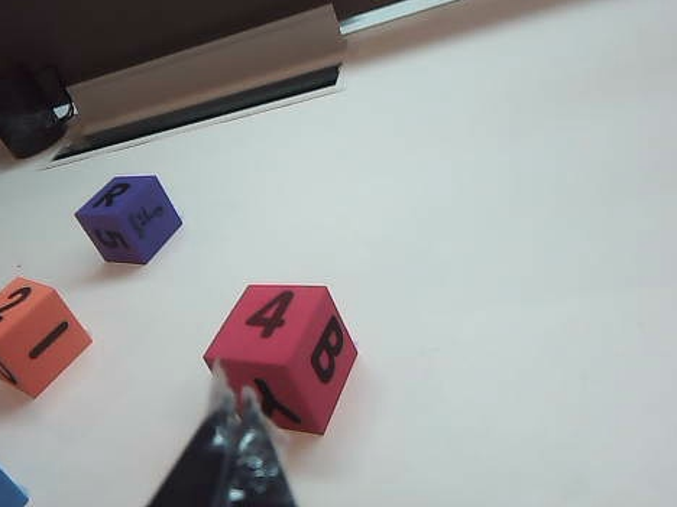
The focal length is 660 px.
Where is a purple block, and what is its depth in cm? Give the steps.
Pixel: (130, 217)
Endpoints: (94, 244), (167, 195)
Span in pixels = sqrt((167 - 94)**2 + (244 - 195)**2) = 88 px
Physical span ~ 7.0 cm
Distance = focal length * physical span / span in pixels = 660 * 7.0 / 88 = 52.5 cm
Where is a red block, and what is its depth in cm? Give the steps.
Pixel: (284, 344)
Endpoints: (232, 312), (343, 382)
Span in pixels = sqrt((343 - 232)**2 + (382 - 312)**2) = 131 px
Physical span ~ 6.7 cm
Distance = focal length * physical span / span in pixels = 660 * 6.7 / 131 = 33.8 cm
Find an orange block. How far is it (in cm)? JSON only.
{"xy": [26, 334], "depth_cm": 42.1}
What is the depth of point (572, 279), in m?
0.342
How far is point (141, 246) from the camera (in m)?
0.513
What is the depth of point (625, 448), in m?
0.261
